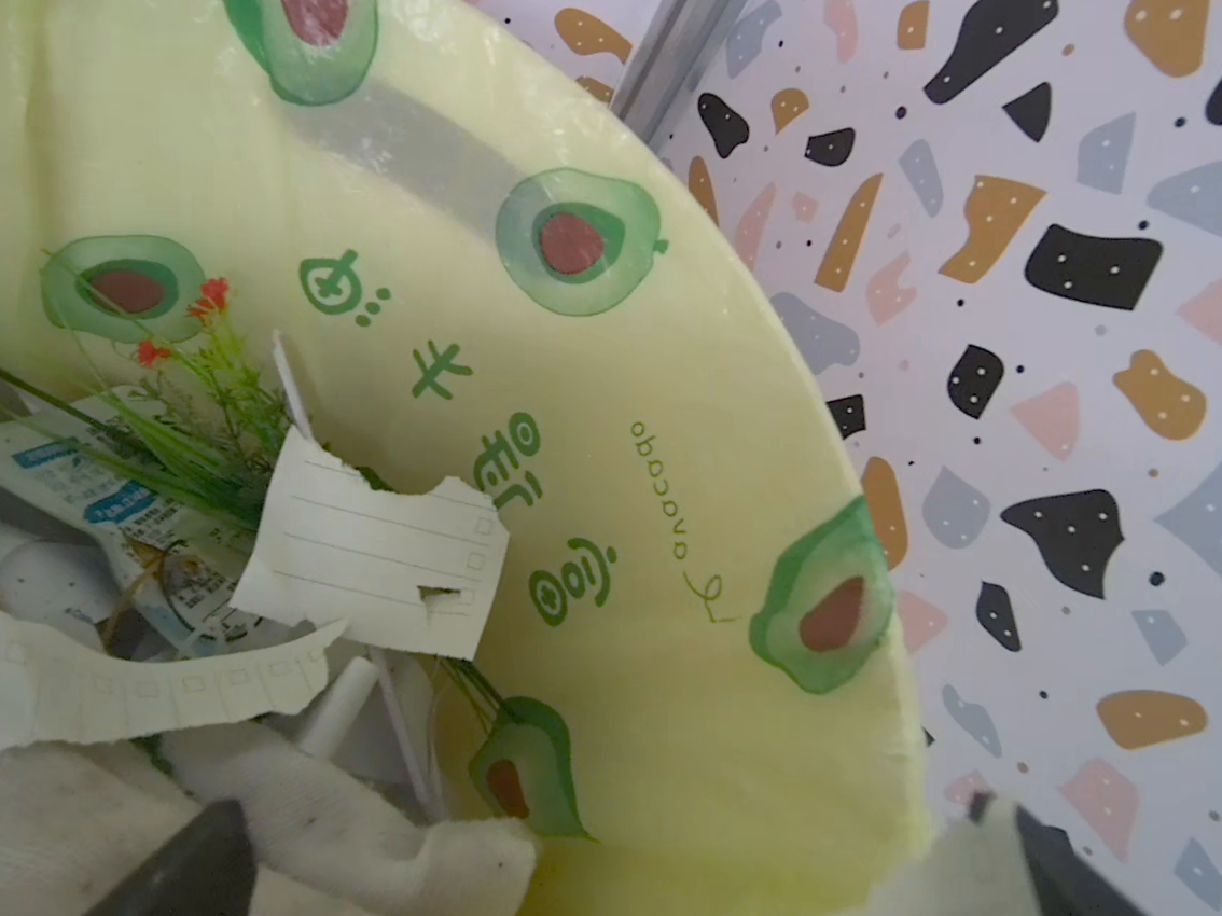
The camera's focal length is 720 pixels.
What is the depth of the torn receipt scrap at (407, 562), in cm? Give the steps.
Physical size ≈ 6.7 cm
Opposite edges: (262, 516), (495, 591)
Size in pixels = √((495 − 262)² + (591 − 516)²) = 245 px
Distance from the camera = focal length × physical size / size in pixels = 720 × 6.7 / 245 = 19.7 cm
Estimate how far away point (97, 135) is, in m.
0.174
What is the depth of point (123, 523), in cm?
21.2
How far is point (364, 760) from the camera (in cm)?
19.7
